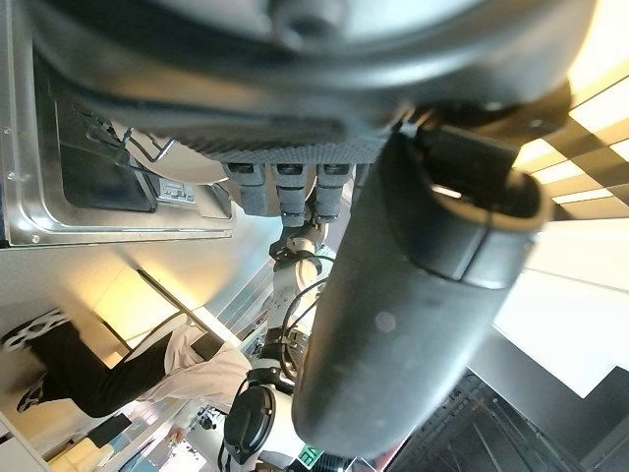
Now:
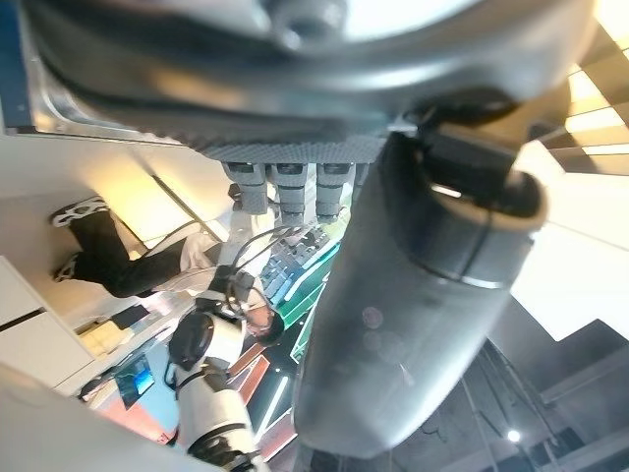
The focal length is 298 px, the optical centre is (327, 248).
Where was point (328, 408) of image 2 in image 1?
on the gripper
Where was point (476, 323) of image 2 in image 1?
on the gripper
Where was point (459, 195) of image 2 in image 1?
on the gripper
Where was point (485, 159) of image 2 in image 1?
on the gripper
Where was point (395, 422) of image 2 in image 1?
on the gripper
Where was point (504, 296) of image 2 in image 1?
on the gripper
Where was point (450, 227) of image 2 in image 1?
on the gripper
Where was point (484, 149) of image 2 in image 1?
on the gripper
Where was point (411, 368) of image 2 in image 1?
on the gripper
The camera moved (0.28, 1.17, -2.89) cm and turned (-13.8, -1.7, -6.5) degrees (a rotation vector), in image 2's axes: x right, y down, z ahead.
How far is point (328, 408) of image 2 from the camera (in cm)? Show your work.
Match in image 1: it moves with the camera, so can't triangulate
Depth by eye: about 7.3 cm
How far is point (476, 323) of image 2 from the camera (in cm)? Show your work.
Match in image 1: it moves with the camera, so can't triangulate
Depth by eye: about 5.6 cm
